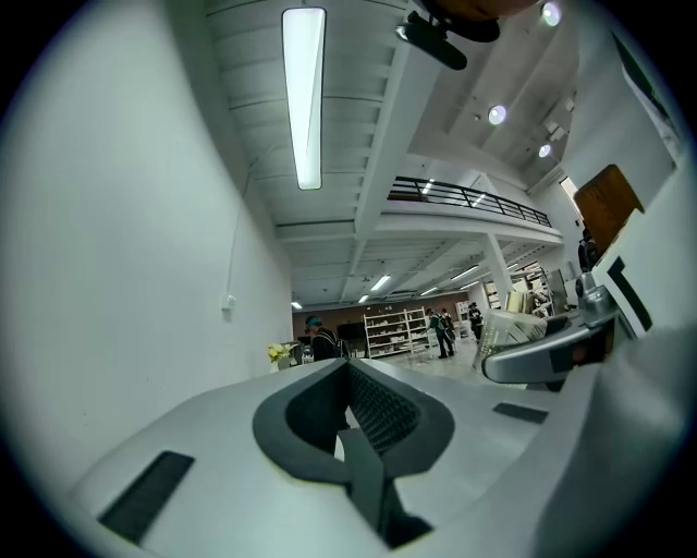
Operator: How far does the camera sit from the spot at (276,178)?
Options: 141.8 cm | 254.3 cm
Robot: 141.8 cm
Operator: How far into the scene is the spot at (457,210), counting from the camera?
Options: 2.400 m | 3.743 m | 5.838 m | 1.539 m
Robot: 2.400 m
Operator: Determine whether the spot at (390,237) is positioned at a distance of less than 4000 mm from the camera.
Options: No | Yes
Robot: Yes
